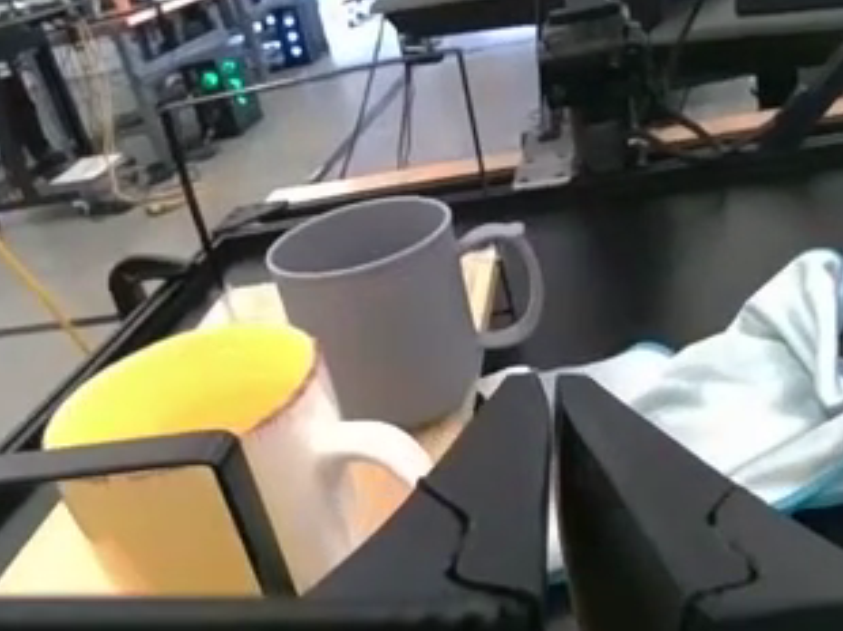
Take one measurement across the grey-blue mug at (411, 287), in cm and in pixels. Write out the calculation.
Real span ~ 10.6 cm
Edge pixels: (369, 202), (466, 396)
Apparent span = sqrt((466 - 369)**2 + (396 - 202)**2) = 217 px
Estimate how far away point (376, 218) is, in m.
0.436
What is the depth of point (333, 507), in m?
0.274
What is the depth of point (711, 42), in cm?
100.7
